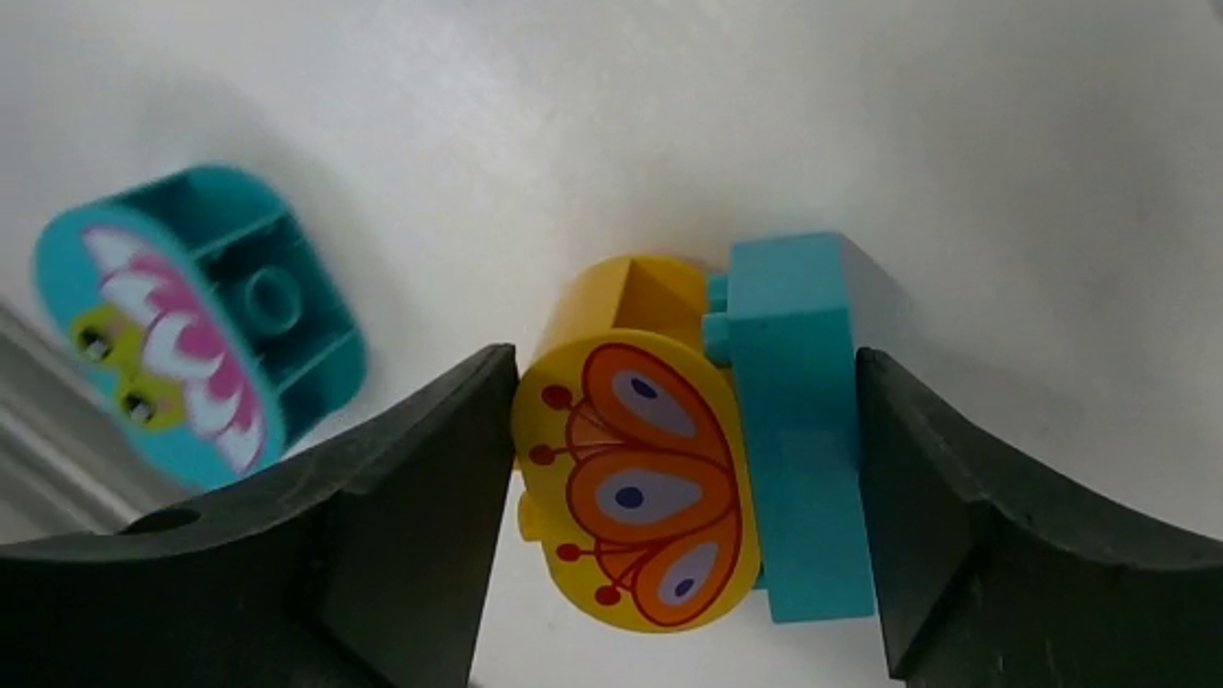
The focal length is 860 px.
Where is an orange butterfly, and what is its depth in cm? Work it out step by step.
Position in the image: (651, 483)
Edge pixels: (568, 506), (732, 459)
Apparent span = √((732 - 568)² + (506 - 459)²) = 171 px
Physical span ≈ 2.8 cm
Depth = focal length × physical span / apparent span = 860 × 2.8 / 171 = 14.1 cm
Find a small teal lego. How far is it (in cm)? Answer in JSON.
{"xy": [202, 313], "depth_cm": 16.0}
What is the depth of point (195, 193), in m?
0.176
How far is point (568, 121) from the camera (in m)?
0.165
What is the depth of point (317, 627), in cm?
7.6
